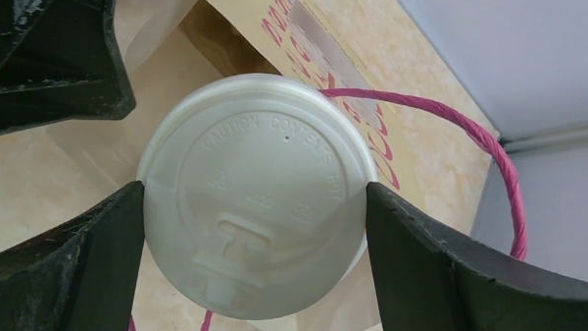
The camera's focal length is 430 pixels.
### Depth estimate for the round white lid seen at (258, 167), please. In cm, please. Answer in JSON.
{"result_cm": 14.2}

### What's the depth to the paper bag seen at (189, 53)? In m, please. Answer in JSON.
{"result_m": 0.444}

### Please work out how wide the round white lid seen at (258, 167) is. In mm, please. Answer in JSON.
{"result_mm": 82}

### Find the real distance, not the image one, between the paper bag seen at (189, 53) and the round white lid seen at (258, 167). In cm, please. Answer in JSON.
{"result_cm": 32.6}

